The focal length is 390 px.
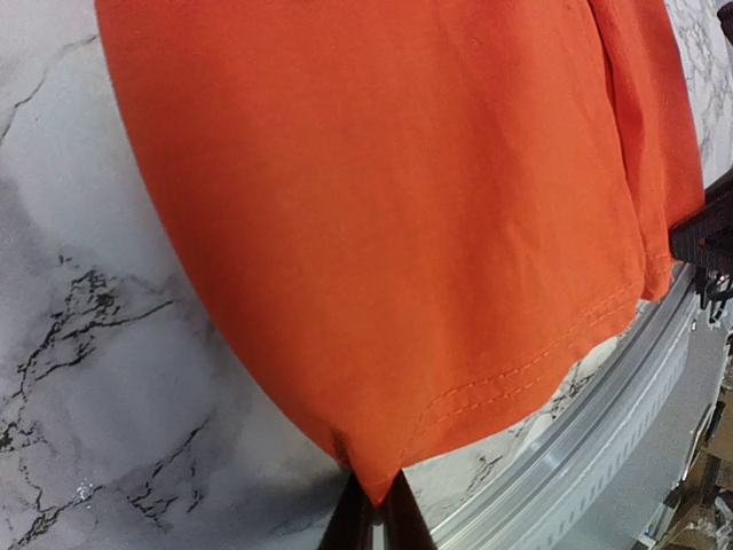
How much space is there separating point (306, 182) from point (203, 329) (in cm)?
3.4

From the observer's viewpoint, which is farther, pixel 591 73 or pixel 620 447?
pixel 620 447

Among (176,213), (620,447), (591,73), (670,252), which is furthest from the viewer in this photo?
(620,447)

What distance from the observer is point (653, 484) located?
31.3 cm

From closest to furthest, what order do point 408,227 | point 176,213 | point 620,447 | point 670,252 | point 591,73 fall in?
point 176,213, point 408,227, point 591,73, point 670,252, point 620,447

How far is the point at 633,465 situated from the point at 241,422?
1.010 feet

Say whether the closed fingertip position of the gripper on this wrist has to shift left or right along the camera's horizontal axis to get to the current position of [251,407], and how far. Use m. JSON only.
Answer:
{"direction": "left", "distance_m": 0.027}

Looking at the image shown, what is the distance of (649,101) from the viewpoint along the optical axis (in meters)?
0.127

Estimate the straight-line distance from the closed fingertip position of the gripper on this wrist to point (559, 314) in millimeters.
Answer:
66

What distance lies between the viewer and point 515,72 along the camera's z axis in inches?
3.16

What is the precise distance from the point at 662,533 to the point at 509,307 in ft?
2.492

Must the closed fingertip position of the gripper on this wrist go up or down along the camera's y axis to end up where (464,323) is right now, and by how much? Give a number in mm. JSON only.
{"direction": "up", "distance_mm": 43}

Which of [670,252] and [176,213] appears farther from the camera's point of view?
[670,252]

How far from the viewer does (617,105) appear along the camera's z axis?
119 mm

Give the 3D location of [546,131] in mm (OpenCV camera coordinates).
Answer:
(44, -38, 86)

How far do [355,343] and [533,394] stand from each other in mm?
56

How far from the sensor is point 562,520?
179mm

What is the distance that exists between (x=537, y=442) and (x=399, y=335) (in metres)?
0.095

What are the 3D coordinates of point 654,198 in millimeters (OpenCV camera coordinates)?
(121, -36, 134)

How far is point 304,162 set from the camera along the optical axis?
0.069 m

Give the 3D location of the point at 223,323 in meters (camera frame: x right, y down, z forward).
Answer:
(-0.029, 0.008, 0.070)

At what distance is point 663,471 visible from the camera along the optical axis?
329 millimetres

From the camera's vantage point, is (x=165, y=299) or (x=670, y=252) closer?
(x=165, y=299)

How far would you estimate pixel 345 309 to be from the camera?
0.078m

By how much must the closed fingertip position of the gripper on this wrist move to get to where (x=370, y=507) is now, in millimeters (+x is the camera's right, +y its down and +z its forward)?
(-2, -2, -14)

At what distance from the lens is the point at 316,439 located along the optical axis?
0.083 meters

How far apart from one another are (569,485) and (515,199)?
0.167 meters
